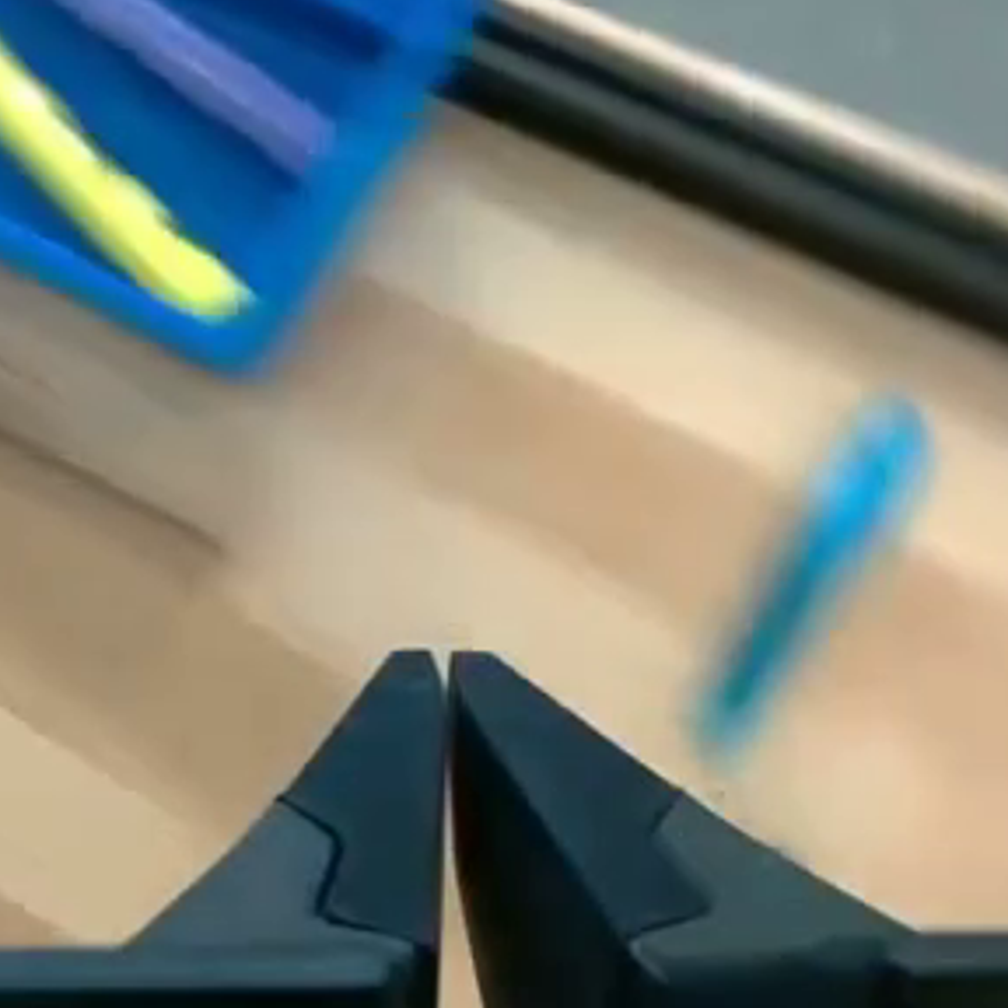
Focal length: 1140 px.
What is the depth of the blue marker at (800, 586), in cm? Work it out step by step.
Actual span ~ 9.1 cm
Edge pixels: (701, 737), (918, 411)
Span in the image = sqrt((918 - 701)**2 + (737 - 411)**2) = 392 px
Distance = focal length * actual span / span in the image = 1140 * 9.1 / 392 = 26.5 cm
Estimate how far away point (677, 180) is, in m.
0.27
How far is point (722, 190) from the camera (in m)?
0.27
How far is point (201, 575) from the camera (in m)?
0.26
